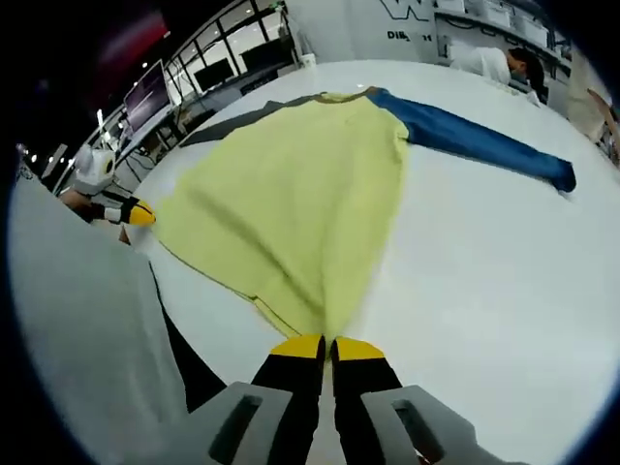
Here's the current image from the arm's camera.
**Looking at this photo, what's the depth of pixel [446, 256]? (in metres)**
It's 0.138 metres away.

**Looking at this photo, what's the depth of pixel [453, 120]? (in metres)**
It's 0.221 metres away.

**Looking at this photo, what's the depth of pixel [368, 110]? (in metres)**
It's 0.284 metres away.

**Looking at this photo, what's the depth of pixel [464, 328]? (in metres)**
It's 0.106 metres away.

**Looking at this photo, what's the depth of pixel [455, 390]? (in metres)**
It's 0.084 metres away.

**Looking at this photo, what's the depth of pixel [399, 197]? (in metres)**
It's 0.178 metres away.

